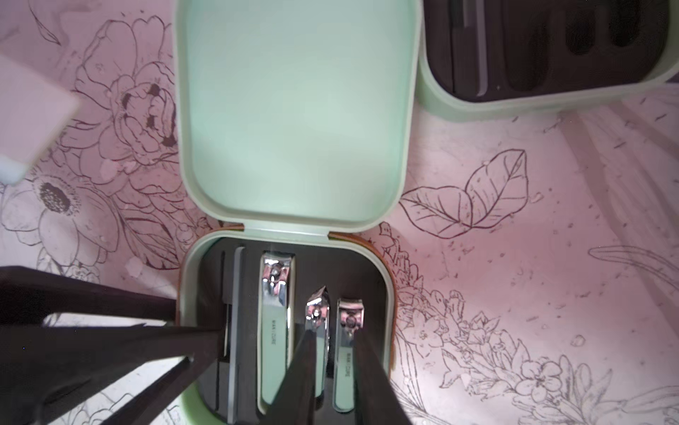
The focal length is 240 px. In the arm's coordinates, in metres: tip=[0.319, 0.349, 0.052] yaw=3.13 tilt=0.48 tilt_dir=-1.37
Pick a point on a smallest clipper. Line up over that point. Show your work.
Smallest clipper: at (349, 312)
Spot straight below the gripper: (340, 317)
Gap right in the image ≈ 0.005 m
Gap up in the image ≈ 0.003 m
Image right, in the arm's axes = (cos(yaw), sin(yaw)) = (cos(3.13), sin(3.13)) = (-1.000, 0.012)
Image up, in the arm's axes = (-sin(yaw), cos(yaw)) = (-0.012, -1.000)
Move = gap right × image right + gap up × image up = 0.005 × (-1.000, 0.012) + 0.003 × (-0.012, -1.000) = (-0.005, -0.003) m
Goal = tip + move = (0.319, 0.349) + (-0.005, -0.003) = (0.314, 0.346) m
Distance to move = √((-0.005)² + (-0.003)²) = 0.006 m
Lined up to begin with (within 0.02 m)? 0.006 < 0.02, so yes
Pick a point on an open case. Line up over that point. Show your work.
Open case: at (294, 110)
Spot straight below the gripper: (340, 317)
Gap right in the image ≈ -0.021 m
Gap up in the image ≈ 0.093 m
Image right, in the arm's axes = (cos(yaw), sin(yaw)) = (cos(3.13), sin(3.13)) = (-1.000, 0.012)
Image up, in the arm's axes = (-sin(yaw), cos(yaw)) = (-0.012, -1.000)
Move = gap right × image right + gap up × image up = -0.021 × (-1.000, 0.012) + 0.093 × (-0.012, -1.000) = (0.020, -0.093) m
Goal = tip + move = (0.319, 0.349) + (0.020, -0.093) = (0.339, 0.256) m
Distance to move = √(0.020² + (-0.093)²) = 0.095 m
Lined up to begin with (within 0.02 m)? 0.095 ≥ 0.02, so no
